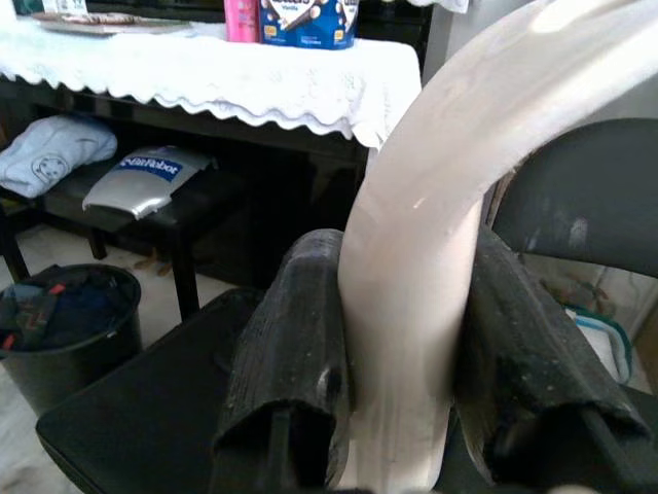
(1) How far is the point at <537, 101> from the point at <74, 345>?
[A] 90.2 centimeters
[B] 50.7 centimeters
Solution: A
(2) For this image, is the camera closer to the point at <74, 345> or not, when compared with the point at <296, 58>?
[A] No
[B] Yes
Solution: A
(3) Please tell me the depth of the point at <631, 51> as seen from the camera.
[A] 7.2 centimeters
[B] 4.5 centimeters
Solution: A
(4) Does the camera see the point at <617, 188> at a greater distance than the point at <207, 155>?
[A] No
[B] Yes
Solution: A
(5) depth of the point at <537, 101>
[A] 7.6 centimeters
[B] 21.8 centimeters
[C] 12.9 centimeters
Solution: A
